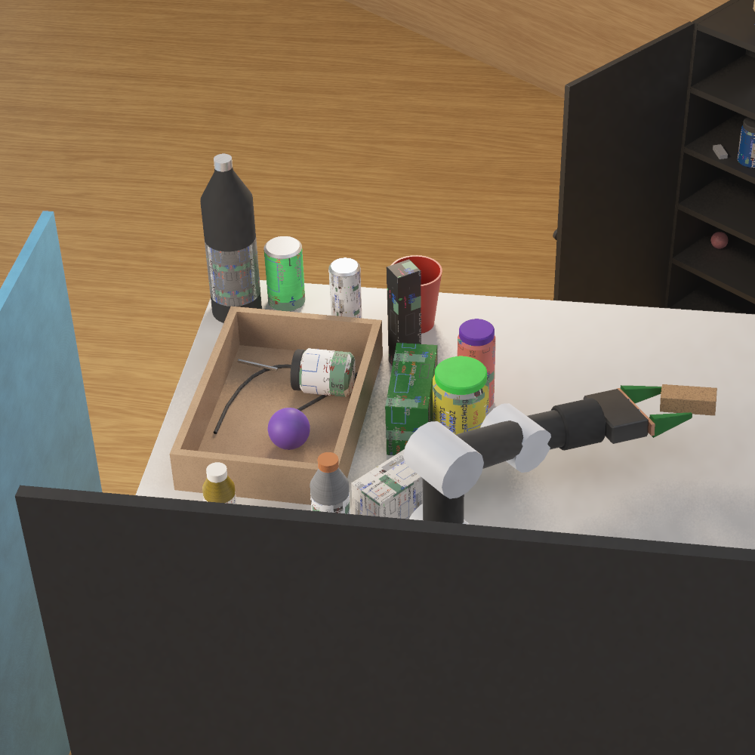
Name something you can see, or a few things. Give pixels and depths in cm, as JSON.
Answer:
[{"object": "can", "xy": [345, 288], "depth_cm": 281.6}, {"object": "jar", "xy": [323, 372], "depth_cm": 270.3}]

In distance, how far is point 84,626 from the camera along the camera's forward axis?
7.255ft

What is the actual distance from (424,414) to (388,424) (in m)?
0.06

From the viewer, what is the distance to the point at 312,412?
8.944 feet

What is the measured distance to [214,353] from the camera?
2.74 meters

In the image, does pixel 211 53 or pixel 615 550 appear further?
pixel 211 53

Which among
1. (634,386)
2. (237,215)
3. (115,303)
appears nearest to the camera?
(634,386)

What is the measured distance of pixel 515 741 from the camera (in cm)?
222.8

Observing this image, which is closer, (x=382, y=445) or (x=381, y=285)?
(x=382, y=445)

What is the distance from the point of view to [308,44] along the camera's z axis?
18.513 feet

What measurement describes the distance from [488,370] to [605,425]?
235 millimetres

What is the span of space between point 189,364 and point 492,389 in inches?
20.59

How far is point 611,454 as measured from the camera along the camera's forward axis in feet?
8.64

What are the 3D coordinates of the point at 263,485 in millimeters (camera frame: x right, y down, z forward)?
(-173, 164, 2552)

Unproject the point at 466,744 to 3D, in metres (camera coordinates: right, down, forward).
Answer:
(0.119, 0.493, 2.248)

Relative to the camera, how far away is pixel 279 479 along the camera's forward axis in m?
2.54

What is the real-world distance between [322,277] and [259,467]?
2109 millimetres

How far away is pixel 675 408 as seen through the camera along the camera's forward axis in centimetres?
258.5
